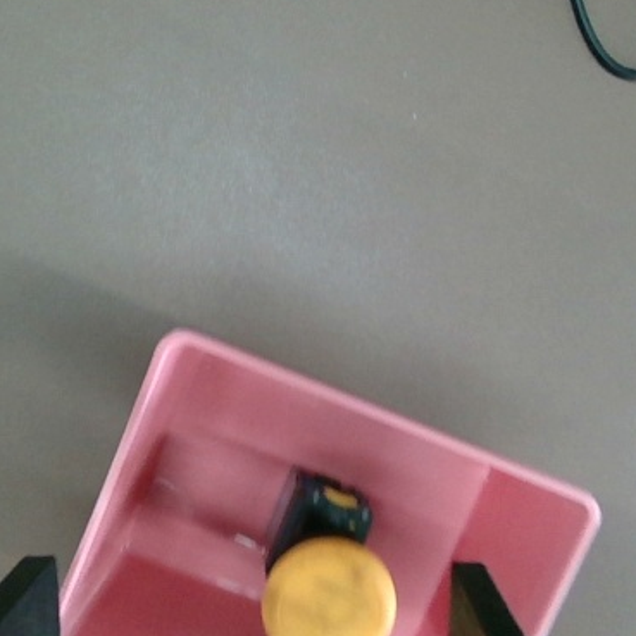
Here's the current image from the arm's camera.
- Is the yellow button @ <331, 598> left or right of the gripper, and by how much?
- My estimate is 19 millimeters to the right.
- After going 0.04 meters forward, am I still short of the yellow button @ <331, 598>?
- no
